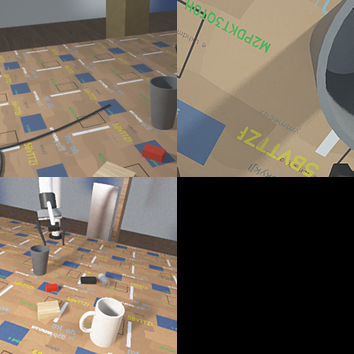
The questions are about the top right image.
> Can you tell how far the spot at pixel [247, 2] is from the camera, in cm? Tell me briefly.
About 18.7 cm.
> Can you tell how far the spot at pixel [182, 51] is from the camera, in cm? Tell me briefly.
About 19.9 cm.
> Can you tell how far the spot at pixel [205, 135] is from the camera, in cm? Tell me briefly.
About 22.0 cm.
